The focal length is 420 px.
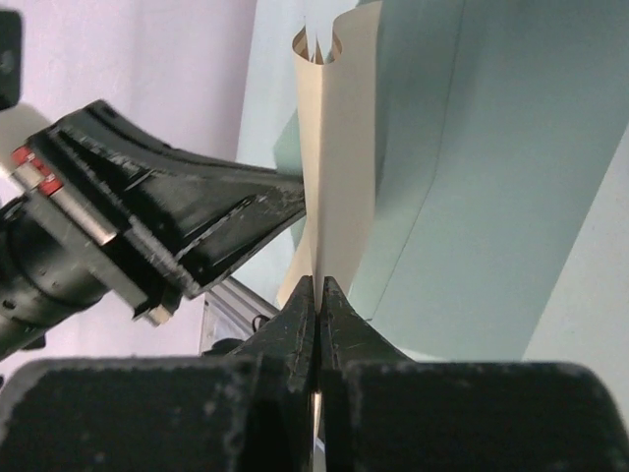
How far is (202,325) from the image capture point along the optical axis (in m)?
0.868

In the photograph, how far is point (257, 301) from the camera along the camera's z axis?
70.3cm

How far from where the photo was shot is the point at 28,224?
198mm

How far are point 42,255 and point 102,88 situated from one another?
1.766 feet

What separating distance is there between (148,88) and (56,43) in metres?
0.134

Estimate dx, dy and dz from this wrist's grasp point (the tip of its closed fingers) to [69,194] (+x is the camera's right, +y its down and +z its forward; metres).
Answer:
(-0.103, -0.035, 0.027)

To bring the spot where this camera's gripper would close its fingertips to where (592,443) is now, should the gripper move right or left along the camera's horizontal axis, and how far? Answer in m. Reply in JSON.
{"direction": "right", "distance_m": 0.019}

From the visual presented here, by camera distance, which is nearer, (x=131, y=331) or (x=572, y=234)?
(x=572, y=234)

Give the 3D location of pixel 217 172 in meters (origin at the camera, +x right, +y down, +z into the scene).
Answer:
(-0.047, -0.031, 0.206)

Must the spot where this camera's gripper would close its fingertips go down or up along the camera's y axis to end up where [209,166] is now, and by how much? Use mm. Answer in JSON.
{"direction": "up", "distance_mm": 52}

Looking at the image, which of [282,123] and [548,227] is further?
[282,123]

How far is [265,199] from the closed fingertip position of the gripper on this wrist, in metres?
0.077

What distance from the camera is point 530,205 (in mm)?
361

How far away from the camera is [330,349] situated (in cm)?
8.5

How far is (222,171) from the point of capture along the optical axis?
0.677 feet

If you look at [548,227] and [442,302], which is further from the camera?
[442,302]

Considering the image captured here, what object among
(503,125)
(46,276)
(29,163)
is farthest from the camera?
(503,125)

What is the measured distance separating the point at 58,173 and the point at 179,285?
0.238 ft

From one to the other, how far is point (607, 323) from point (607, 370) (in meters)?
0.036

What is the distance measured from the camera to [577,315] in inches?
13.06

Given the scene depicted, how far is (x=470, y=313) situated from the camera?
15.86 inches

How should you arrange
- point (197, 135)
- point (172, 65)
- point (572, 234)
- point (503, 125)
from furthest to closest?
point (197, 135)
point (172, 65)
point (503, 125)
point (572, 234)

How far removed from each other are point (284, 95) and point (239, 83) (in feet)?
0.551

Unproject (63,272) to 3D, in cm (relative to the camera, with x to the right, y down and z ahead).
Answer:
(-11.9, 1.7, 20.0)

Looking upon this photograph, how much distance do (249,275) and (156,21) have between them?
43.3cm

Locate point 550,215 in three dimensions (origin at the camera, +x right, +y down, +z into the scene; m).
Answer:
(0.197, -0.017, 0.348)

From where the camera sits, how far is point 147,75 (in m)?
0.675
